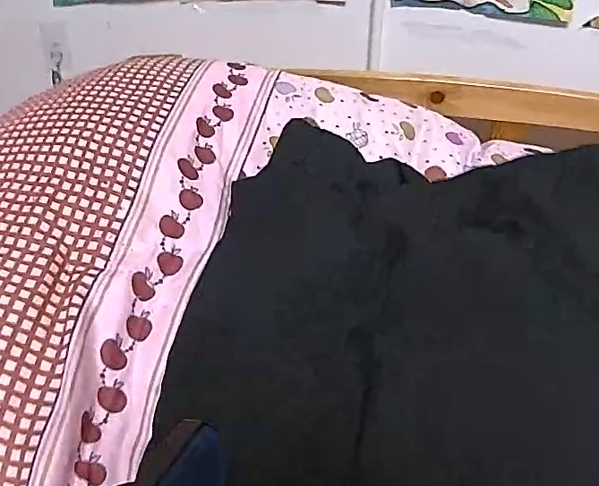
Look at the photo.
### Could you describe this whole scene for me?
A large piece of black fabric is spread over patterned bedding on what appears to be a bed. The bedding mixes checks with printed fruit on pink, and a rail runs behind it. Parts of colourful pictures show on the pale wall at the top.

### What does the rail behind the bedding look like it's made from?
It looks like it's made of light, varnished wood, possibly pine.

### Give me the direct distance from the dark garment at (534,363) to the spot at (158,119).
13.2 inches.

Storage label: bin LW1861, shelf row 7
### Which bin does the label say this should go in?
Bin LW1861

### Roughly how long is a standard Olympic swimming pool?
An Olympic swimming pool is 50 metres long.

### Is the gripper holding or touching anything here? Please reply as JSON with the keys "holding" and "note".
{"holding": null, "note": "A dark piece at the bottom edge may be part of the gripper, lying over or close to the black fabric, but no clear grip is visible."}

